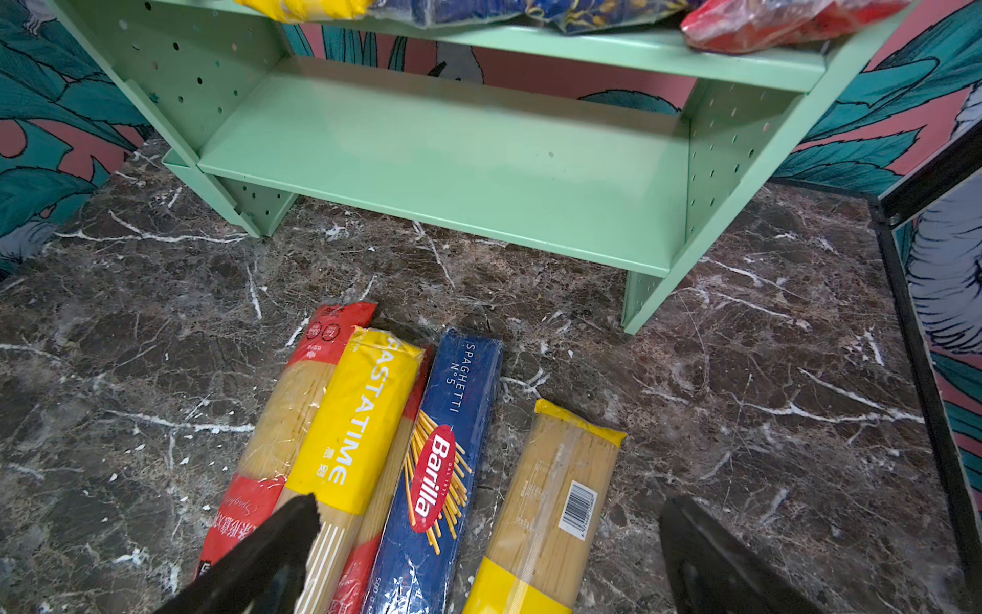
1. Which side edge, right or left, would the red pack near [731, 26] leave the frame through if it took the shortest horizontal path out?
right
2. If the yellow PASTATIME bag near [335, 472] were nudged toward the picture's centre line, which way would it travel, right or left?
right
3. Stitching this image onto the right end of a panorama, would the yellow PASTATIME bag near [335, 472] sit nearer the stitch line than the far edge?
yes
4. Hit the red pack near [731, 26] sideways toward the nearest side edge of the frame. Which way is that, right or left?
right
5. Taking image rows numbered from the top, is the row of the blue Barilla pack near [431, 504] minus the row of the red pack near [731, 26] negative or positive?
positive
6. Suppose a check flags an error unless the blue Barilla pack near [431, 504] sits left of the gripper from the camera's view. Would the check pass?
yes
